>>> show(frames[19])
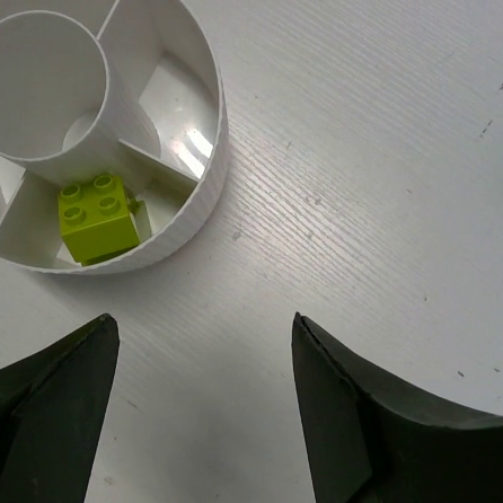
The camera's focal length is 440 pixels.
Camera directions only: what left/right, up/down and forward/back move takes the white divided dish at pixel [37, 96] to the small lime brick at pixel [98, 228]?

3.9 centimetres right; 7.0 centimetres down; 2.8 centimetres back.

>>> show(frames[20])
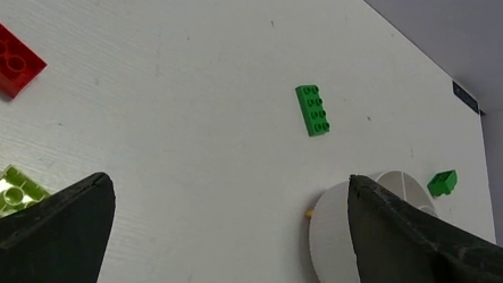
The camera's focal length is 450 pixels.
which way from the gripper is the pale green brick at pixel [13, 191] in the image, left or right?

Left.

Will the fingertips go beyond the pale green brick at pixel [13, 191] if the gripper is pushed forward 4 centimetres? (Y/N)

N.

